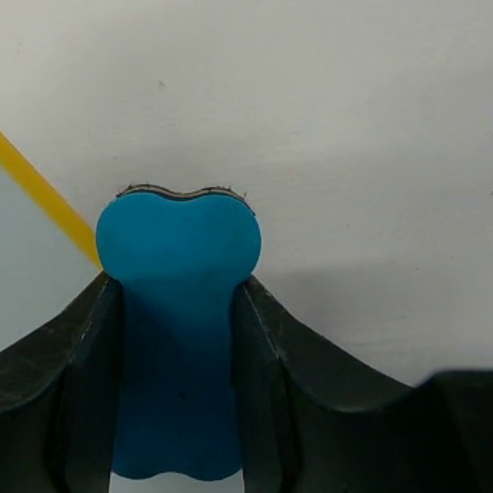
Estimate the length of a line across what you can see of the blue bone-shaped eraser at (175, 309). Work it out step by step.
Actual size ≈ 6.8 cm
Edge pixels: (168, 472), (180, 195)
Size in the image = √((180 − 168)² + (472 − 195)²) = 277 px
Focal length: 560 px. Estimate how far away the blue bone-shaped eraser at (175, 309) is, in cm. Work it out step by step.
Depth = focal length × actual size ÷ size in the image = 560 × 6.8 ÷ 277 = 13.7 cm
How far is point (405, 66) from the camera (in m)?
0.25
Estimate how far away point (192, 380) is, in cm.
13.3
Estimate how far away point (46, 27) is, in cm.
33.1
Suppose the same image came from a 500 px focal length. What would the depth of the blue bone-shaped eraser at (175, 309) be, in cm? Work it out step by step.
Depth = focal length × actual size ÷ size in the image = 500 × 6.8 ÷ 277 = 12.3 cm
